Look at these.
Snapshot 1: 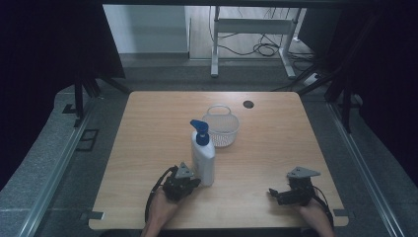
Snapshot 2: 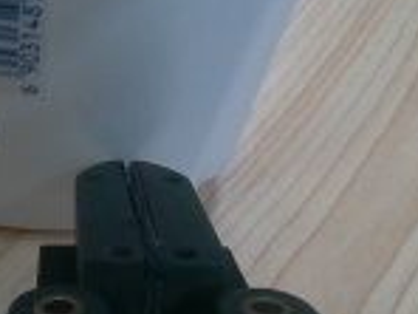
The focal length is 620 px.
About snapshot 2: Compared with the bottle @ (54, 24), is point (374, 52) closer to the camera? No.
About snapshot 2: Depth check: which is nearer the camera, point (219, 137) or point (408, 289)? The closer one is point (219, 137).
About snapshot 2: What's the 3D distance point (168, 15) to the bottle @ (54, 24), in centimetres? I'd say 1.7 cm.
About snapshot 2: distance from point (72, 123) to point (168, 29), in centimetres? About 2.0 cm apart.
